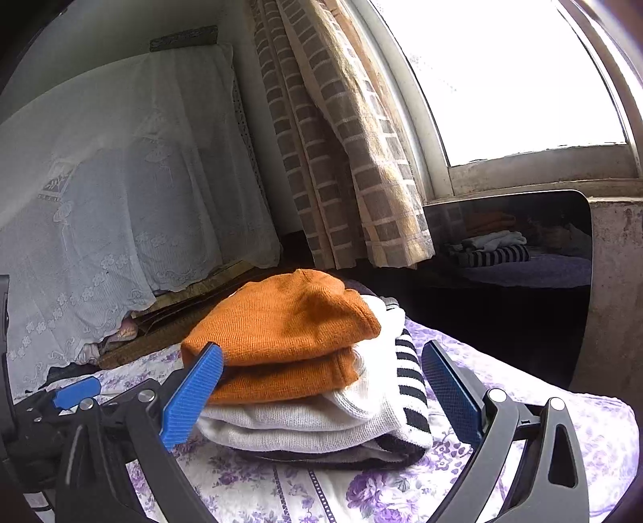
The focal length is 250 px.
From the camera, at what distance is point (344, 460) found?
0.15m

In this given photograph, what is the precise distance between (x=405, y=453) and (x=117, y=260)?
740 millimetres

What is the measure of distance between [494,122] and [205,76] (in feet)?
3.18

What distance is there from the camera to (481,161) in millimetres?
404

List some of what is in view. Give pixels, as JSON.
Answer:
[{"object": "bright window", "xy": [502, 81]}, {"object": "dark glossy headboard", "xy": [523, 250]}]

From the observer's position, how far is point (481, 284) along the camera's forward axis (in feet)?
1.53

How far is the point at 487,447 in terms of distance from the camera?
4.3 centimetres

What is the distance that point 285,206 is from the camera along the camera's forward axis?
77.9cm

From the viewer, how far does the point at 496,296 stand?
1.413ft

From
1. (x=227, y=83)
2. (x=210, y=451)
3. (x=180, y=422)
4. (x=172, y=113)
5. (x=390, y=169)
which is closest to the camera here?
(x=180, y=422)

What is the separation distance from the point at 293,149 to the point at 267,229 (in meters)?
0.35

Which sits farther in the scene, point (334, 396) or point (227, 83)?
point (227, 83)

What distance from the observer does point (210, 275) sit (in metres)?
0.68

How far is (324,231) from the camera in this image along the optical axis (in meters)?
0.46

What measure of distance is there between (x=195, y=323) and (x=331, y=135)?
596 millimetres

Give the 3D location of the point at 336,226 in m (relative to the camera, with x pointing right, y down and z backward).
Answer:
(0.025, -0.083, -0.437)

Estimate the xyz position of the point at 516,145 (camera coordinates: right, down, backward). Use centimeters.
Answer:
(39.6, -26.2, -34.2)
